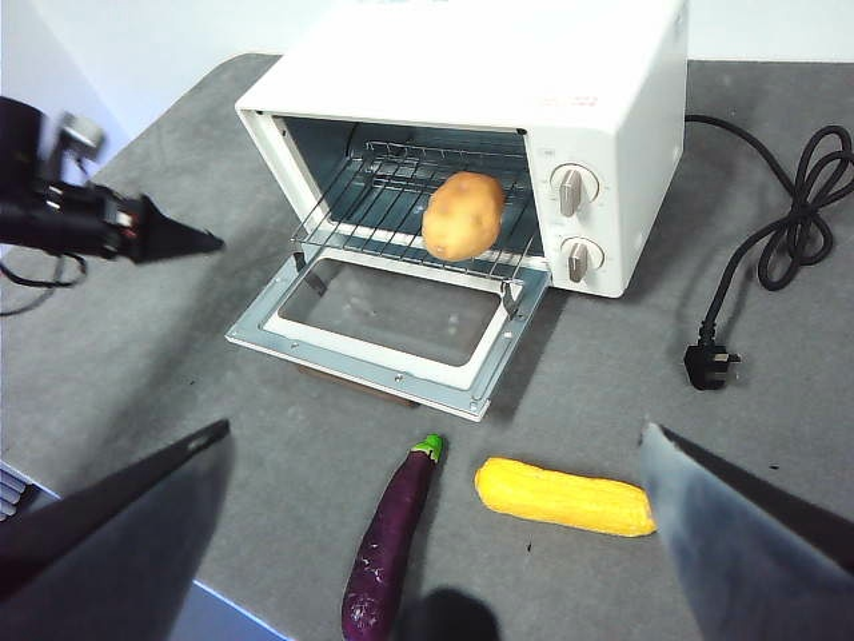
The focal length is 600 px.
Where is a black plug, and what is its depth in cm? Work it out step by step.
Position in the image: (707, 359)
Endpoints: (692, 385), (720, 344)
Apparent size = sqrt((720 - 692)**2 + (385 - 344)**2) = 50 px
Physical size ~ 3.9 cm
Depth = focal length * physical size / apparent size = 600 * 3.9 / 50 = 46.8 cm
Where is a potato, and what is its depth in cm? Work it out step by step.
Position in the image: (461, 223)
Endpoints: (456, 260), (468, 173)
Apparent size = sqrt((468 - 456)**2 + (260 - 173)**2) = 88 px
Physical size ~ 7.7 cm
Depth = focal length * physical size / apparent size = 600 * 7.7 / 88 = 52.5 cm
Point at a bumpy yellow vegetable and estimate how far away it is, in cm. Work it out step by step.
Position in the image: (523, 490)
Endpoints: (560, 524), (570, 474)
Apparent size = sqrt((570 - 560)**2 + (524 - 474)**2) = 51 px
Physical size ~ 3.5 cm
Depth = focal length * physical size / apparent size = 600 * 3.5 / 51 = 41.2 cm
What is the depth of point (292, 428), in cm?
56.2
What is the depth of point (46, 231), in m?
0.470
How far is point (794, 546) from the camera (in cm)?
8.5
